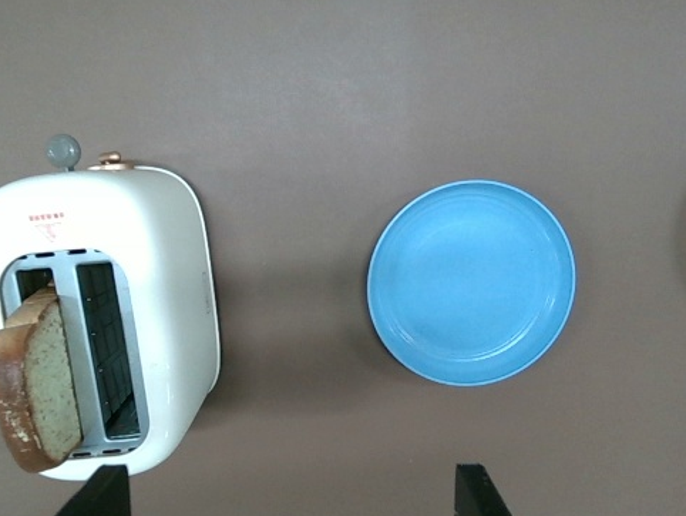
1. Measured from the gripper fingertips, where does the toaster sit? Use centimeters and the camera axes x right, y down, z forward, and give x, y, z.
(-10.4, -5.6, 22.7)
